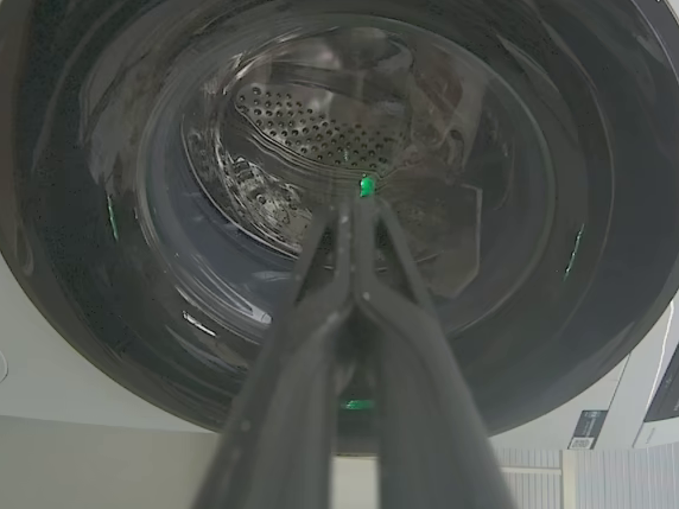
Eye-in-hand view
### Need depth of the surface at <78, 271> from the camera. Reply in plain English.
About 18.1 inches from the camera.

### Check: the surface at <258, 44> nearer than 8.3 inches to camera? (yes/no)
No.

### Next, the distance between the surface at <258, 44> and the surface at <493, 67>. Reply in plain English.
Roughly 5.9 inches in a straight line.

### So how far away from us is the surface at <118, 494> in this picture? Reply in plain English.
41.6 inches, roughly.

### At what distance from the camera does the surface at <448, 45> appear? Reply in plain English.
It's roughly 13.7 inches from the lens.

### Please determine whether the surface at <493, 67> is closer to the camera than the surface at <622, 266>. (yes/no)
Yes.

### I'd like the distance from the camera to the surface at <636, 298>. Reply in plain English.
That's 16.5 inches.

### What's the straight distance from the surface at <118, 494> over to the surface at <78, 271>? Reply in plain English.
That's roughly 28.9 inches.

